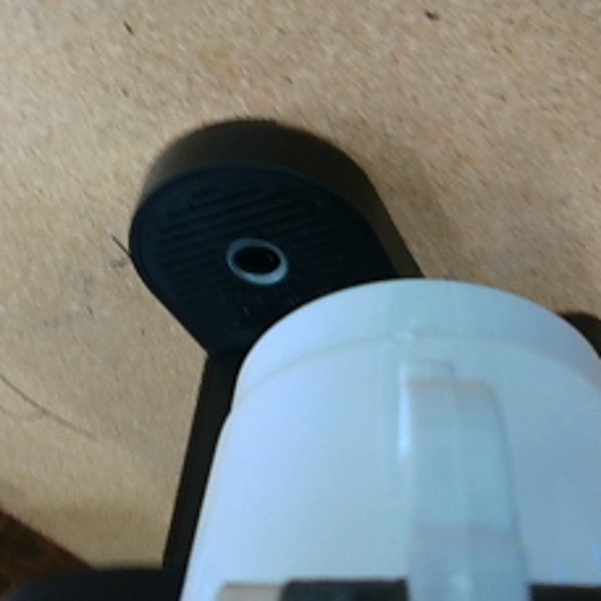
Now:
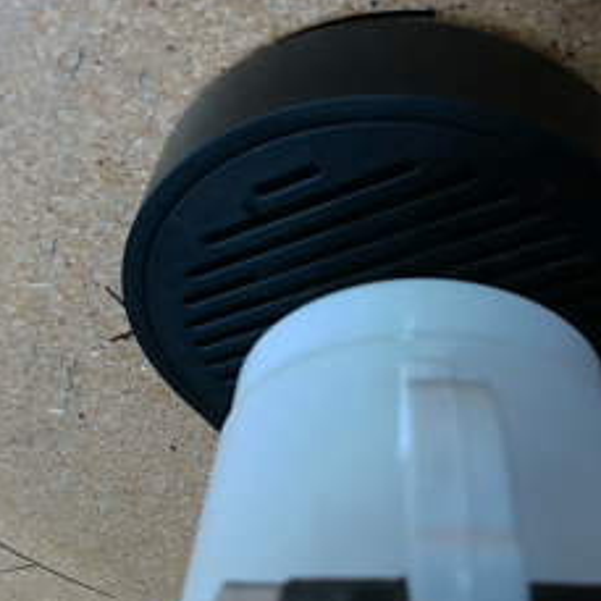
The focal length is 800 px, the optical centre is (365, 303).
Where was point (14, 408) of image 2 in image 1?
[49, 304]
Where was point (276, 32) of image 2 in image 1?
[204, 124]
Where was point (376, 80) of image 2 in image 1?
[245, 154]
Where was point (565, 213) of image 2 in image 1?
[329, 214]
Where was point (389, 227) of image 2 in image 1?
[253, 215]
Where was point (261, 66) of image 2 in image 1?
[197, 140]
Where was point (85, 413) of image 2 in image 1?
[92, 308]
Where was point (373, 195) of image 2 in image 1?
[245, 201]
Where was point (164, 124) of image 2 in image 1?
[149, 159]
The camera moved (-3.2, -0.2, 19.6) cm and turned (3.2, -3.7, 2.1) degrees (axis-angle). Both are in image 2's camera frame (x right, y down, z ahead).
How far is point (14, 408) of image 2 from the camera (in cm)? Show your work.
Match in image 1: (49, 304)
Lens distortion: small
Corrected for the turn = (49, 304) rotated by (-3.2, 3.7, -2.1) degrees = (108, 359)
Parallax in x = 108 - 14 = 94 px
Pixels from centre = 108 - 365 = -257 px
Depth = (focal length * move right - pixels from centre * move ahead) / parallax = (800 * (-3.2) - (-257) * 19.6) / 94 = (-2560 - (-5037.2)) / 94 = 2477.2 / 94 = 26.4 cm
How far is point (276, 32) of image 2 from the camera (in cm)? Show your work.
Match in image 1: (204, 124)
Lens distortion: small
Corrected for the turn = (204, 124) rotated by (-3.2, 3.7, -2.1) degrees = (253, 177)
Parallax in y = 177 - 32 = 145 px
Pixels from centre = 177 - 303 = -126 px
Depth = (focal length * move down - pixels from centre * move ahead) / parallax = (800 * (-0.2) - (-126) * 19.6) / 145 = (-160 - (-2469.6)) / 145 = 2309.6 / 145 = 15.9 cm
